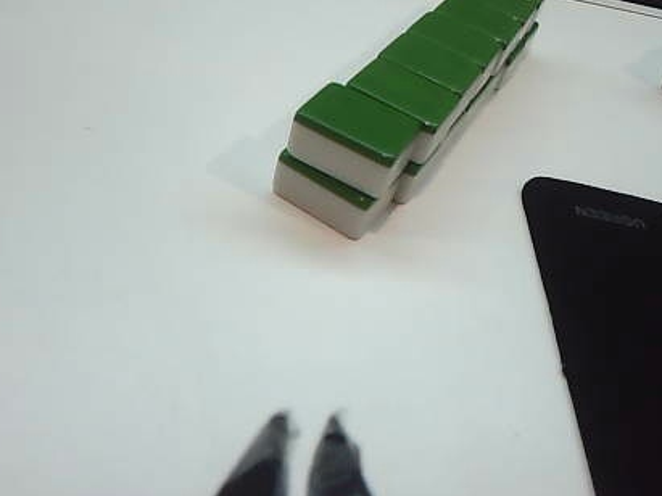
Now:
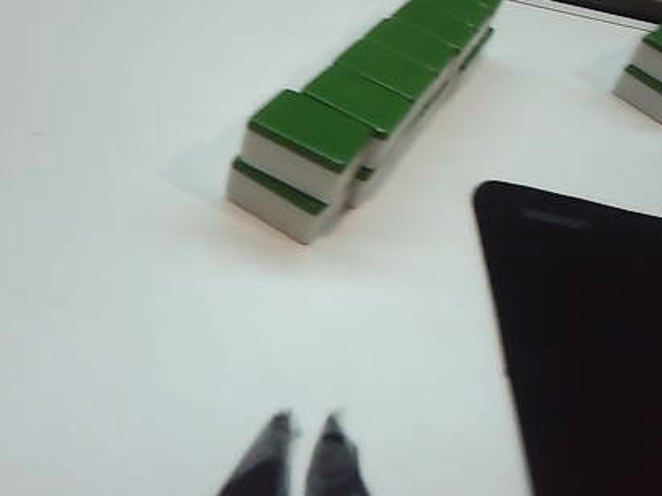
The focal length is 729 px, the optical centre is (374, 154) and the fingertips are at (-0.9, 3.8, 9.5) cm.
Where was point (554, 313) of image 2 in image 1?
[612, 312]
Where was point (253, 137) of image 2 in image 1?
[301, 130]
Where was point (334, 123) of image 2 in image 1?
[381, 116]
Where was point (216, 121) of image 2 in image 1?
[264, 115]
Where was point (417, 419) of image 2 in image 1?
[470, 417]
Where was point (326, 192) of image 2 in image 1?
[374, 186]
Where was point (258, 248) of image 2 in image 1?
[307, 243]
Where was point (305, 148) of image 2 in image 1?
[353, 141]
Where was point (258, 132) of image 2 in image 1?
[305, 125]
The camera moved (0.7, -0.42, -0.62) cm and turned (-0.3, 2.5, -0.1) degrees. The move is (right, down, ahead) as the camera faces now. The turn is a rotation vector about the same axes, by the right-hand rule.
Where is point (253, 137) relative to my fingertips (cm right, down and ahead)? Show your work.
Match in image 1: (301, 130)
Lens distortion: small
Corrected for the turn = (301, 130) rotated by (0.3, -2.5, 0.1) degrees = (269, 126)
Disparity in x = 269 − 253 = 16 px
Pixels from centre = 269 − 374 = -105 px
Depth = (focal length × move right − pixels from centre × move ahead) / disparity = (729 × 0.7 − (-105) × (-0.62)) / 16 = (510.3 − 65.1) / 16 = 445.2 / 16 = 27.8 cm
Right of the camera = (x − centre x) × depth / focal length = (253 − 374) × 27.8 / 729 = -4.6 cm
Down from the camera = (y − centre y) × depth / focal length = (137 − 154) × 27.8 / 729 = -0.6 cm
Offset = (right, down, depth) − fingertips = (-4.6, -0.6, 27.8) − (-0.9, 3.8, 9.5) = (-3.7, -4.4, 18.3) cm
Between the fingers? no
